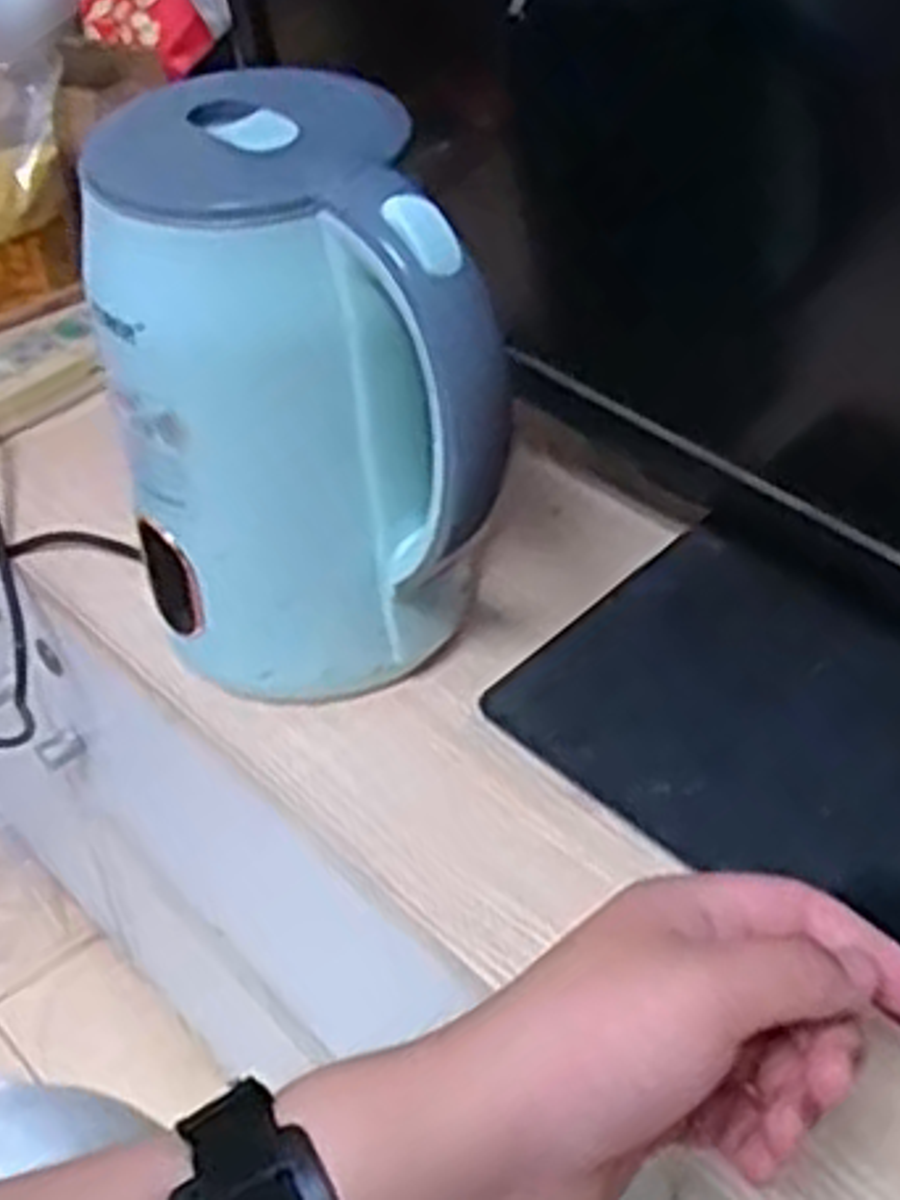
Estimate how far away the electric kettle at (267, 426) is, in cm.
63.0
